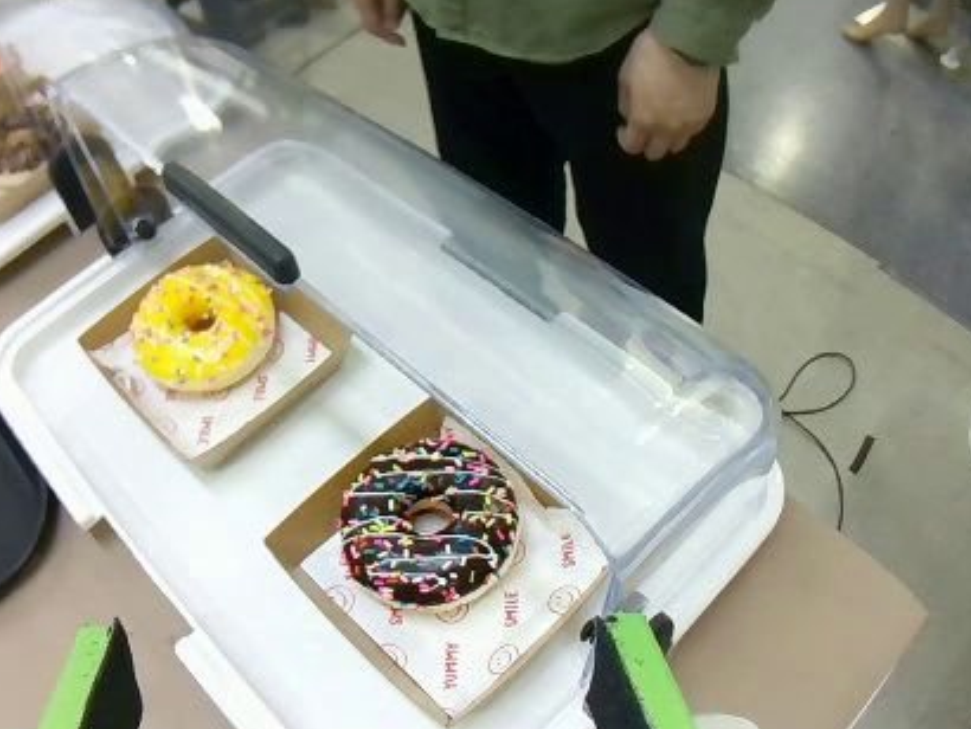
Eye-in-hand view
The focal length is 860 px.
Input: The multicoloured-sprinkle donut at [446, 481] is fixed in place; which horizontal direction should the yellow donut at [204, 325] be shifted to reach it?
A. right
B. left
Output: A
Input: From the yellow donut at [204, 325], which vertical direction in the image leads to the multicoloured-sprinkle donut at [446, 481]? Select up or down.
A. up
B. down
Output: B
Input: Is the width of the multicoloured-sprinkle donut at [446, 481] small enough for fingers that open to 0.043 m?
A. Yes
B. No
Output: B
Input: Quick check: is the yellow donut at [204, 325] too wide for fingers that open to 0.051 m?
A. Yes
B. No
Output: A
